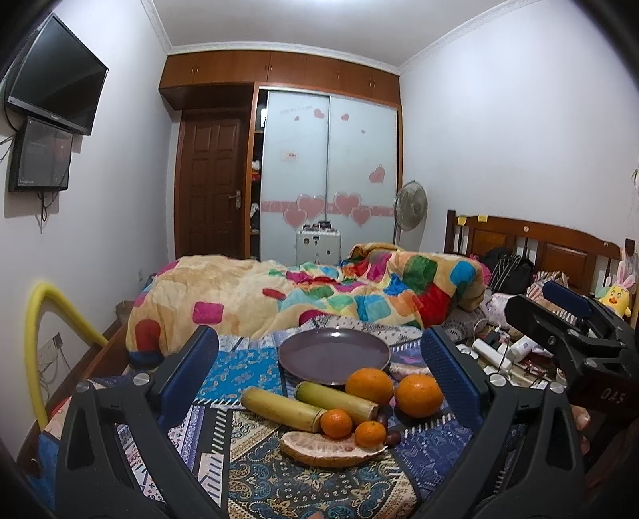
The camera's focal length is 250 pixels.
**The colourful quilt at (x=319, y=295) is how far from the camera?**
84.5 centimeters

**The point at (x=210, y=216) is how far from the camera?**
254.0 centimeters

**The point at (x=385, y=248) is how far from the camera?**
127.6 centimeters

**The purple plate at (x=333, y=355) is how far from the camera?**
41.8 centimeters

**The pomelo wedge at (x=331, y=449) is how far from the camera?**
19.3 centimeters

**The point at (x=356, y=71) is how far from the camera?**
202.0 centimeters

